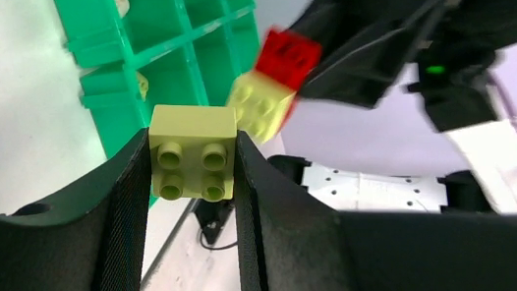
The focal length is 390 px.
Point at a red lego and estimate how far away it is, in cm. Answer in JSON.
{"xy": [290, 55], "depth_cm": 23.3}
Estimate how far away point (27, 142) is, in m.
0.357
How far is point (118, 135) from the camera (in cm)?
41.7
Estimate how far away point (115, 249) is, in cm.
8.8
